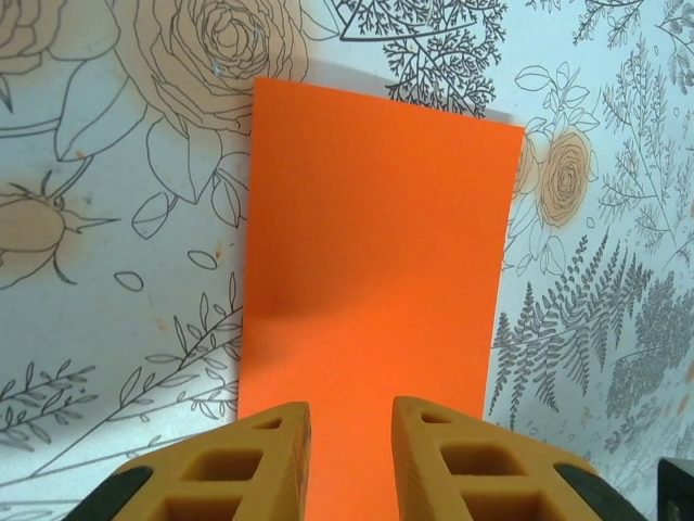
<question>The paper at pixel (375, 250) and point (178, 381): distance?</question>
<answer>6.1 centimeters</answer>
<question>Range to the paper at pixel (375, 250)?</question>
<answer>12.1 centimeters</answer>
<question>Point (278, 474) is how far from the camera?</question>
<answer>6.3 centimeters</answer>
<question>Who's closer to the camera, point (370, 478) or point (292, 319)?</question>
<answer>point (292, 319)</answer>
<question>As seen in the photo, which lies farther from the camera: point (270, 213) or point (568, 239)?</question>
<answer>point (568, 239)</answer>
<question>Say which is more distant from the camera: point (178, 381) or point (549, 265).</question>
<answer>point (549, 265)</answer>
